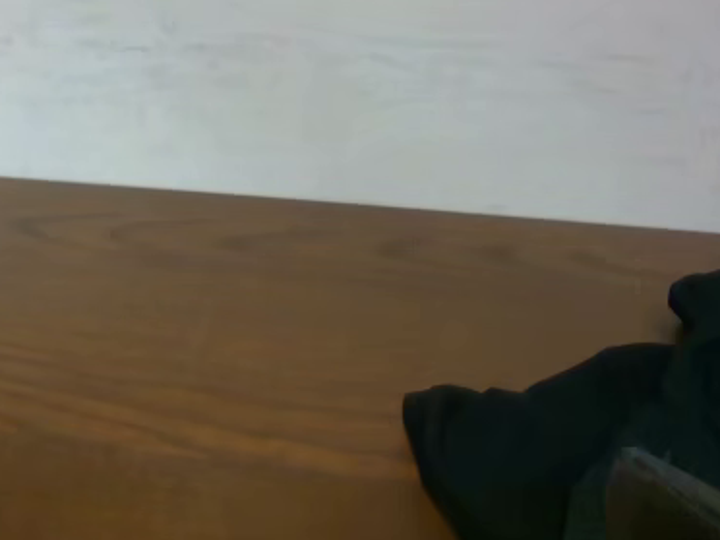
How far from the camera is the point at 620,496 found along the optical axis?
0.094m

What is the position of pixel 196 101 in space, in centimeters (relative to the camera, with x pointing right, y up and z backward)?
(-15.4, 15.8, -57.4)

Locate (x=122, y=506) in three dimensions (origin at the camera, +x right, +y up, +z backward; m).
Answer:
(-0.114, -0.114, -0.290)

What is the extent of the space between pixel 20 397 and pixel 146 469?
9.9 centimetres

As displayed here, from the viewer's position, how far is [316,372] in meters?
0.391

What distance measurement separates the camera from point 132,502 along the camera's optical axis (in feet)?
0.959

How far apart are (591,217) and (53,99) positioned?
0.528 metres

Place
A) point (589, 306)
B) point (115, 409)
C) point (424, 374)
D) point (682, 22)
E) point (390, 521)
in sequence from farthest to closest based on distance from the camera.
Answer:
point (682, 22)
point (589, 306)
point (424, 374)
point (115, 409)
point (390, 521)

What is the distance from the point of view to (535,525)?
284 mm

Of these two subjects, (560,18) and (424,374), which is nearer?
(424,374)

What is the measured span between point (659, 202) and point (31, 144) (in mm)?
608

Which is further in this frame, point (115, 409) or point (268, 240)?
point (268, 240)

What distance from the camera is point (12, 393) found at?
0.348 meters

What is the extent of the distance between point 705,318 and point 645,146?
0.250m

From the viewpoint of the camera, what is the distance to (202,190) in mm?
616

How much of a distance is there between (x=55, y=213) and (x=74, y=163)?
0.079 meters

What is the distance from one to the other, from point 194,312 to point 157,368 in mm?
65

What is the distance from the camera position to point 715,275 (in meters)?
0.414

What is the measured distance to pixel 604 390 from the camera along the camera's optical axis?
1.235 feet

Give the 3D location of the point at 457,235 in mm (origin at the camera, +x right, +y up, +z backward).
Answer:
(86, 31, -578)

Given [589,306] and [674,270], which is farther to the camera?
[674,270]

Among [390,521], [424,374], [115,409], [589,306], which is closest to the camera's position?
[390,521]

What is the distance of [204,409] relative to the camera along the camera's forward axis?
0.352 metres
